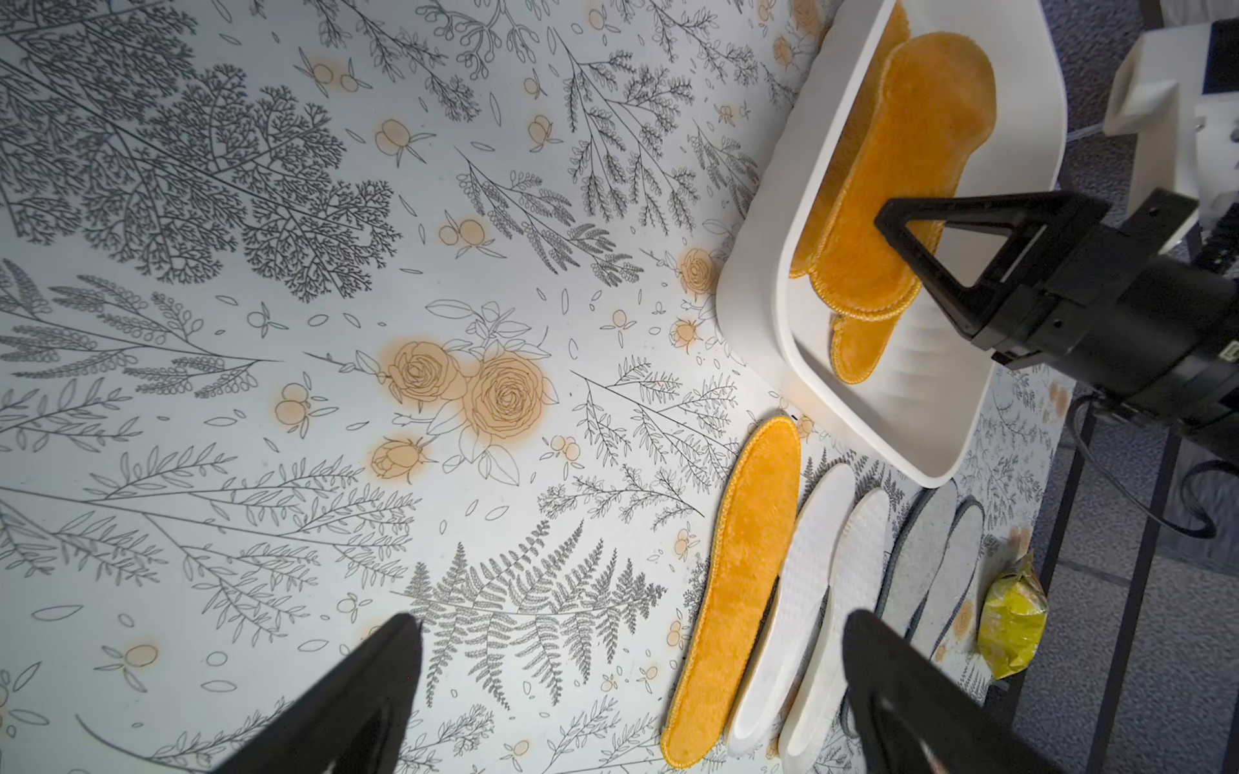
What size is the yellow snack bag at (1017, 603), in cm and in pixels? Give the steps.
Real size ≈ 14.7 cm
Edge pixels: (1001, 678), (1028, 553)
Apparent size = √((1028 - 1001)² + (678 - 553)²) = 128 px
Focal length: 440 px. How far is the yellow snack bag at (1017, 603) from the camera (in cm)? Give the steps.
Distance from the camera = focal length · real size / apparent size = 440 · 14.7 / 128 = 50.5 cm
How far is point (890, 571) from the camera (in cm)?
42.3
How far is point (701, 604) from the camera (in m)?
0.30
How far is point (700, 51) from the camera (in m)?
0.27
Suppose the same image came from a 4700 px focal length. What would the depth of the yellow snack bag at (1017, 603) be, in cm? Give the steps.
Distance from the camera = focal length · real size / apparent size = 4700 · 14.7 / 128 = 539.8 cm
